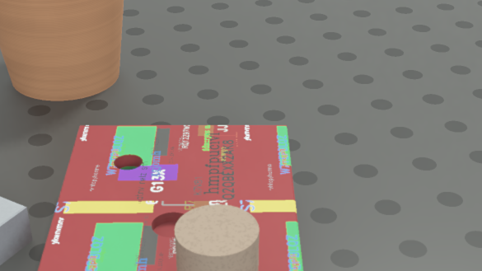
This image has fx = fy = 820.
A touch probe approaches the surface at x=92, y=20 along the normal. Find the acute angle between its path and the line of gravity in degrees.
82
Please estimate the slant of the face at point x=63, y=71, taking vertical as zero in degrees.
8
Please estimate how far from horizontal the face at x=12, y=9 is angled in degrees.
82
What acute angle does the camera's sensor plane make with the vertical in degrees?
31
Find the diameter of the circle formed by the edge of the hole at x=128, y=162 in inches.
0.4
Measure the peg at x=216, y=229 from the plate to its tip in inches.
1.0
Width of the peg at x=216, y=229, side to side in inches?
1.0
